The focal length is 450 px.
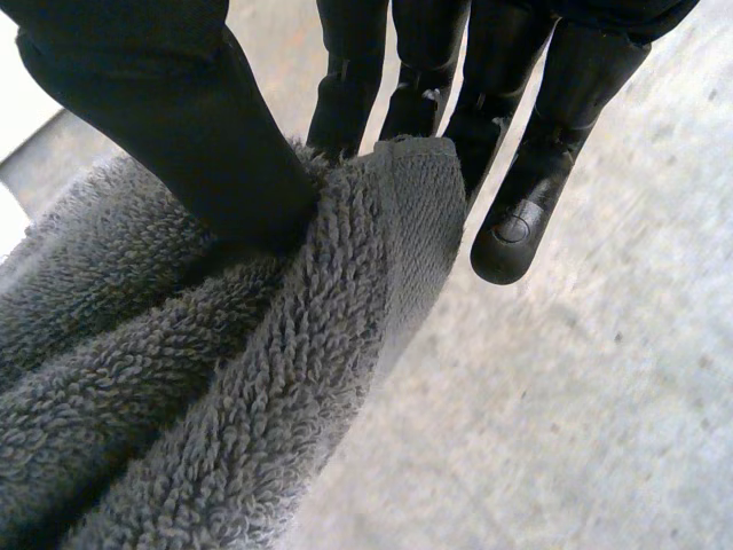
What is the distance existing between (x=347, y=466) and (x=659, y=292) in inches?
19.45

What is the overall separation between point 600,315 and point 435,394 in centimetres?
25.3

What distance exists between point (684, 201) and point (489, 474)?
0.468 m

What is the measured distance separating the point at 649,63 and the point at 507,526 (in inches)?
27.68

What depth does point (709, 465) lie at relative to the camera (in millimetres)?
561

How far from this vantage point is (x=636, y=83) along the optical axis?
2.213 feet

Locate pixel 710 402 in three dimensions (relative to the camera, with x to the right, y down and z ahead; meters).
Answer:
(0.448, 0.169, 0.574)

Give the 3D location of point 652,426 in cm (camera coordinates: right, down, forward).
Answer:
(37.7, 20.2, 58.1)

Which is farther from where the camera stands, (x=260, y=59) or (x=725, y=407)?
(x=260, y=59)

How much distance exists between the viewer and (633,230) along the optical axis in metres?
0.633

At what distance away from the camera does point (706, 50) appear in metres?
0.666

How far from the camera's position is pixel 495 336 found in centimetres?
63.9

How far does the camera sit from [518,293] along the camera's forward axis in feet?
2.116

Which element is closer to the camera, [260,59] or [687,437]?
[687,437]

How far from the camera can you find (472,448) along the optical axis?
615 millimetres

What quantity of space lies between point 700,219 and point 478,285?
31.7 centimetres

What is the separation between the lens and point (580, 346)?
0.616 meters

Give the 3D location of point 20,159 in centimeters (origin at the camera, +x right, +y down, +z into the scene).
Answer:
(-64.7, -21.1, 84.4)

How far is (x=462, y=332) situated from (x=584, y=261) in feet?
0.657

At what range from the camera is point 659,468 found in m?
0.571
